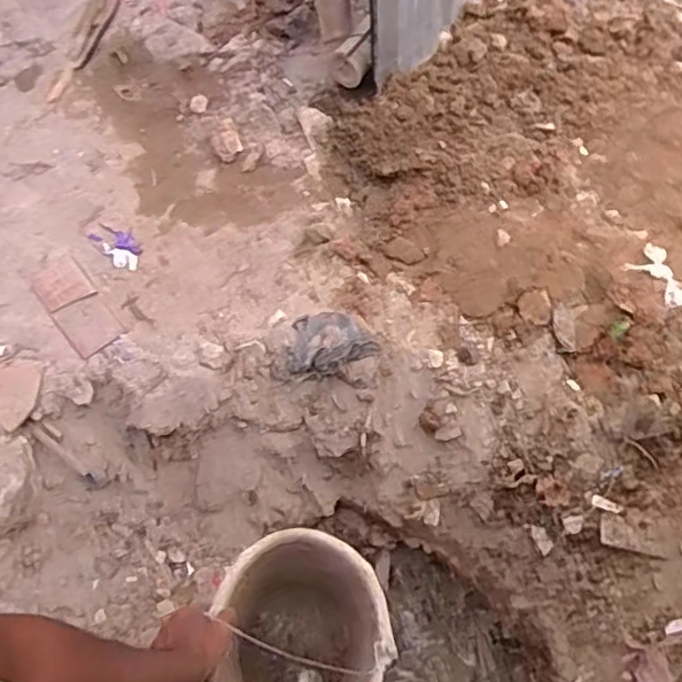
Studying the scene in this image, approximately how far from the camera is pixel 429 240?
1259 mm

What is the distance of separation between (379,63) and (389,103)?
0.077 m

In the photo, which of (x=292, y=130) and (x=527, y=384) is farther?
(x=292, y=130)

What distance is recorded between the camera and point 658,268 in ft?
3.991

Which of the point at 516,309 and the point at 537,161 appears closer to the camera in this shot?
the point at 516,309

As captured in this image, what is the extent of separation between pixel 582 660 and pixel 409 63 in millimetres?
1222

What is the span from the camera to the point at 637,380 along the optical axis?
1.171m

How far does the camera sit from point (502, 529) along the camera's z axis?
4.134ft

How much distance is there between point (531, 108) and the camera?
1.363 meters

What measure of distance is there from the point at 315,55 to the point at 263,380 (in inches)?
29.77

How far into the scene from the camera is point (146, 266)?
1.245 m

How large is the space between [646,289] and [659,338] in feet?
0.307

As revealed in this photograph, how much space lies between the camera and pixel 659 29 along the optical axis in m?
1.496

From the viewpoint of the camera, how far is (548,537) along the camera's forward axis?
48.48 inches

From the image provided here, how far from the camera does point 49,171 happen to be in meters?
1.302

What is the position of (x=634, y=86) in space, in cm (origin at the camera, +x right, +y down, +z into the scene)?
(63.1, -54.7, 140.3)

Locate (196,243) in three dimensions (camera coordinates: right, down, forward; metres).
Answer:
(-0.280, -0.188, 1.266)

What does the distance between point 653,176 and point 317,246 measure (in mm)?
692

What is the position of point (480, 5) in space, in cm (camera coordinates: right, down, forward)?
(31.6, -76.1, 147.8)

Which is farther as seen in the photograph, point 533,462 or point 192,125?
point 192,125

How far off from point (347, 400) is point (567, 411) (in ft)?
1.321
